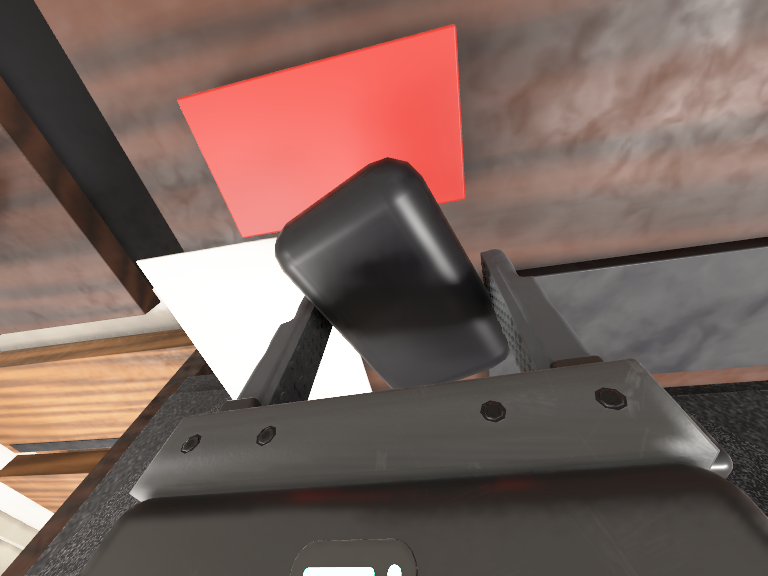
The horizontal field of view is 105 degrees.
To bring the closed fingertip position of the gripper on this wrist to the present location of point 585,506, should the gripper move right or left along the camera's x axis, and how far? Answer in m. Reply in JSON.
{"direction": "right", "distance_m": 0.019}

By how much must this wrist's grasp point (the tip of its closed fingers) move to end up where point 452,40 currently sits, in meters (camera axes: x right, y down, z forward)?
(0.033, -0.155, 0.031)

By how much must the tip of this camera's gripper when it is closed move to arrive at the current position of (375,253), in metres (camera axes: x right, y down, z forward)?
(-0.013, -0.012, -0.041)

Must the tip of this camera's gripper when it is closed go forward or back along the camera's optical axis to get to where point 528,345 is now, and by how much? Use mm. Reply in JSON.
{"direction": "back", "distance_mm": 68}

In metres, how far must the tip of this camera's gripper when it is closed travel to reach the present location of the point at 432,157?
0.121

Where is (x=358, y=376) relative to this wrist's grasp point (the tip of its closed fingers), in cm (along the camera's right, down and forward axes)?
(-4.5, 12.4, 25.3)

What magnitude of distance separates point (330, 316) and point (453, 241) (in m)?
0.063

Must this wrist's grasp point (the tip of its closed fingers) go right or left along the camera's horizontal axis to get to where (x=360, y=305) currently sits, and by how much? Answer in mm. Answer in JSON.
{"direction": "left", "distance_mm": 20}

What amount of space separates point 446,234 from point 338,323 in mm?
62

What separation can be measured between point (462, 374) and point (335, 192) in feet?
0.338

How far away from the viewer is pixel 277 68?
232mm

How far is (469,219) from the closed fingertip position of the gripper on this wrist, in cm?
16.4

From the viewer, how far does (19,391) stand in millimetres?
1484

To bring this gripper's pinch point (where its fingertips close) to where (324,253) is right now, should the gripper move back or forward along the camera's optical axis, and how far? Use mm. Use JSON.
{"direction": "back", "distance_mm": 40}

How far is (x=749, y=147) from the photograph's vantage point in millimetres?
239

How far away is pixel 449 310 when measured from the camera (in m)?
0.124

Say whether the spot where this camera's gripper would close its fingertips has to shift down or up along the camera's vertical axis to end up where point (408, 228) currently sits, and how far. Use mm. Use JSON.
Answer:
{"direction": "up", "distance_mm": 20}

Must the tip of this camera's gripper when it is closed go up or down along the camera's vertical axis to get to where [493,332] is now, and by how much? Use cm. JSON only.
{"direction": "down", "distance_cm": 2.1}

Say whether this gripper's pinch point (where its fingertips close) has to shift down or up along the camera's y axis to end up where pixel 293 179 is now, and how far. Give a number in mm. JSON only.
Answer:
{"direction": "up", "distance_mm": 86}

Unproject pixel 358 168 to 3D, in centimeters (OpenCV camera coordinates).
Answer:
(-2.0, -9.3, 23.0)
